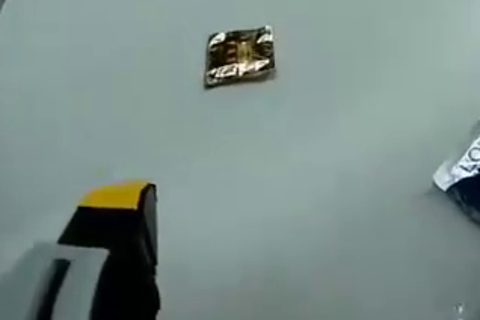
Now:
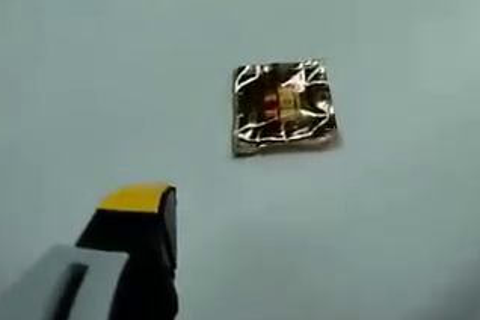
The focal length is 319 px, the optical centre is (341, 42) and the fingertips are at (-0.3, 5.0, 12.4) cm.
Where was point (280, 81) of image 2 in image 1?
[240, 40]
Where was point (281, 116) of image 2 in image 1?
[238, 61]
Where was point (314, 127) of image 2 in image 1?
[261, 65]
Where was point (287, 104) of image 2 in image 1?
[242, 54]
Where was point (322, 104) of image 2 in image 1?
[267, 52]
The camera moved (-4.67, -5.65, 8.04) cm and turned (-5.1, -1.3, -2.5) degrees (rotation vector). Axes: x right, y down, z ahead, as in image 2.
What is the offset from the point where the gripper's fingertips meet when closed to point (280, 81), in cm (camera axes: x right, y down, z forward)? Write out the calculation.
Same point in image 1: (240, 40)
Lens distortion: small
Without the rotation = (240, 40) rotated by (5.1, 1.3, 2.5) degrees = (248, 7)
Parallax in y = 7 - 81 = -74 px
Pixels from centre = 7 - 42 = -35 px
Depth = (focal length · move down - pixels from centre · move ahead) / parallax = (319 · (-5.65) - (-35) · 8.04) / (-74) = (-1802.35 - (-281.4)) / (-74) = -1520.95 / (-74) = 20.6 cm
Right of the camera = (x - centre x) · depth / focal length = (280 - 341) · 20.6 / 319 = -3.9 cm
Down from the camera = (y - centre y) · depth / focal length = (81 - 42) · 20.6 / 319 = 2.5 cm
Offset = (right, down, depth) - fingertips = (-3.9, 2.5, 20.6) - (-0.3, 5.0, 12.4) = (-3.6, -2.5, 8.2) cm
Is that point where the fingertips would close? no
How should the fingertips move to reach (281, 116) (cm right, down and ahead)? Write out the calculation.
Same point in image 1: (238, 61)
Lens distortion: small
Without the rotation = (238, 61) rotated by (5.1, 1.3, 2.5) degrees = (246, 28)
Parallax in y = 28 - 116 = -88 px
Pixels from centre = 28 - 42 = -14 px
Depth = (focal length · move down - pixels from centre · move ahead) / parallax = (319 · (-5.65) - (-14) · 8.04) / (-88) = (-1802.35 - (-112.56)) / (-88) = -1689.79 / (-88) = 19.2 cm
Right of the camera ≈ -3.7 cm
Down from the camera ≈ 4.6 cm
Offset = (right, down, depth) - fingertips = (-3.7, 4.6, 19.2) - (-0.3, 5.0, 12.4) = (-3.4, -0.4, 6.8) cm
Is that point where the fingertips would close? no
